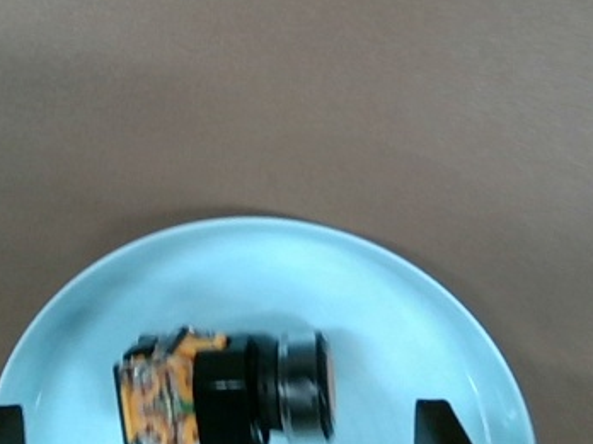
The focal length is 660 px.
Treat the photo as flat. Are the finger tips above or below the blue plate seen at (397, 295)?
below

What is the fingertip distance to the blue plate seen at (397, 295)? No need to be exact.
8 cm

